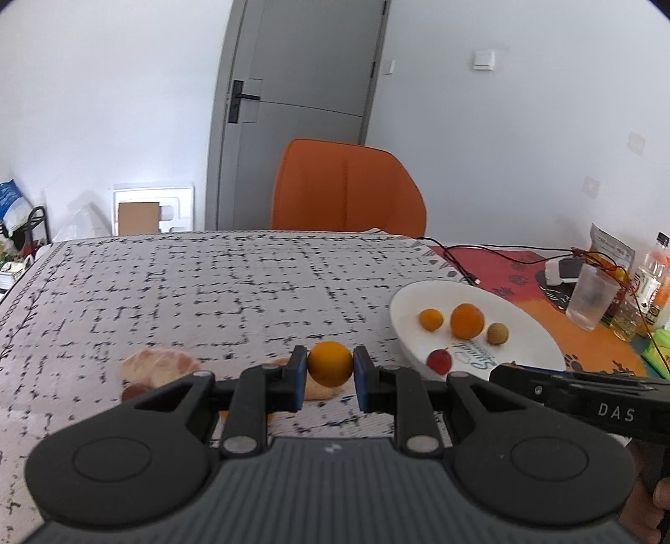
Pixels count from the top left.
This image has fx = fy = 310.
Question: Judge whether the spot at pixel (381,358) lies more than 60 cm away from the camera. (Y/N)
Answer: N

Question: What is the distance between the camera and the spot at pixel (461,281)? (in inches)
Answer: around 18.0 in

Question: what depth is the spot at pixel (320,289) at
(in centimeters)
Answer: around 37.5 cm

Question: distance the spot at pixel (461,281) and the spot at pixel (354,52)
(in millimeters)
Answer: around 1612 mm

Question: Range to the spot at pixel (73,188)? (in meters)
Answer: around 1.191 m

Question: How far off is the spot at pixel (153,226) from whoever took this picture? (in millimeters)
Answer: around 1433 mm

